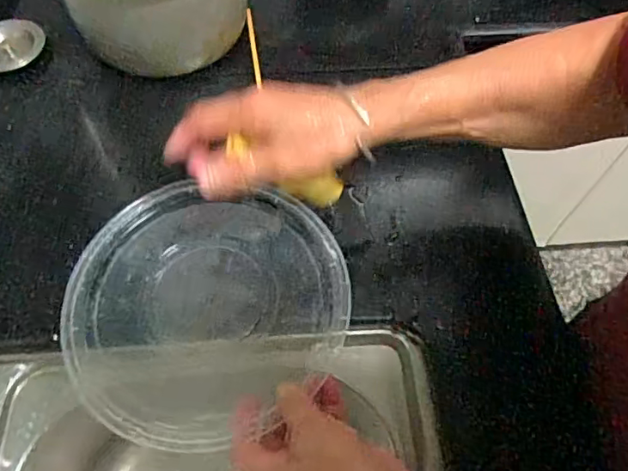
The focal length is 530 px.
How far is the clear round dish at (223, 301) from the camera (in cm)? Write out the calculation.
Edge pixels: (60, 318), (350, 318)
True span ≈ 26.0 cm
Span in the image = 350 − 60 = 290 px
Depth = focal length × true span ÷ span in the image = 530 × 26.0 ÷ 290 = 47.5 cm
